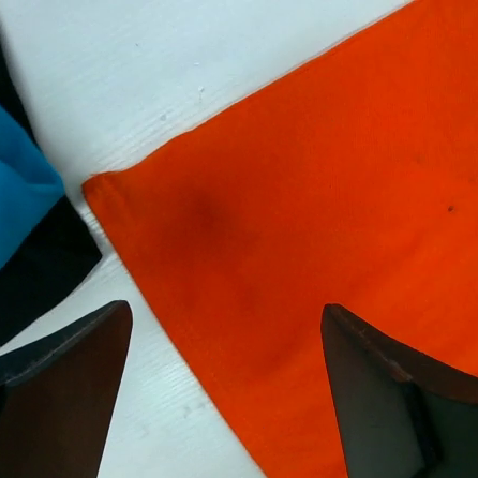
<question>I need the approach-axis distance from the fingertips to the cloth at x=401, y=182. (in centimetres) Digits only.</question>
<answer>11.8</answer>
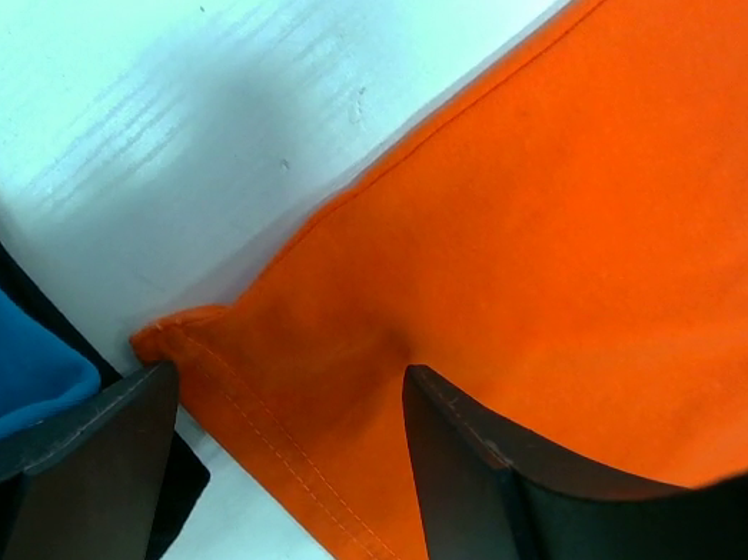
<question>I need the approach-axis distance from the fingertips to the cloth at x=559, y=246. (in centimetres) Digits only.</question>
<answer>3.1</answer>
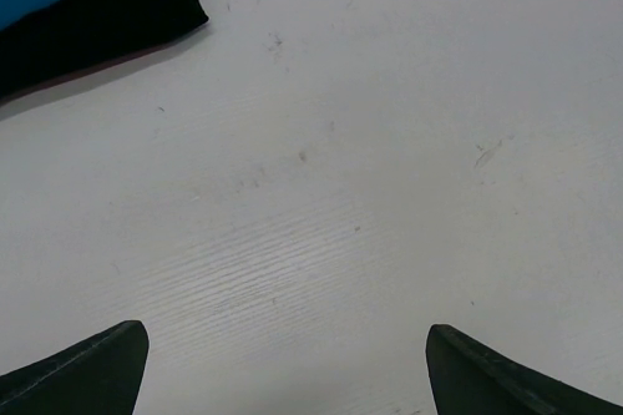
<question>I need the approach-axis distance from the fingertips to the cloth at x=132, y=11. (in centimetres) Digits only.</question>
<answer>23.8</answer>
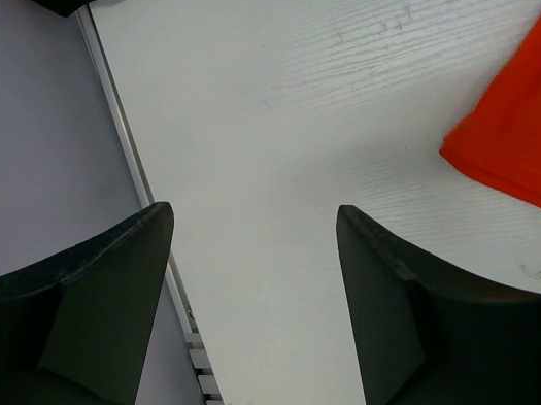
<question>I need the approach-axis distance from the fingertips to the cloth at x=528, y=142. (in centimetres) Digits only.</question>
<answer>8.3</answer>
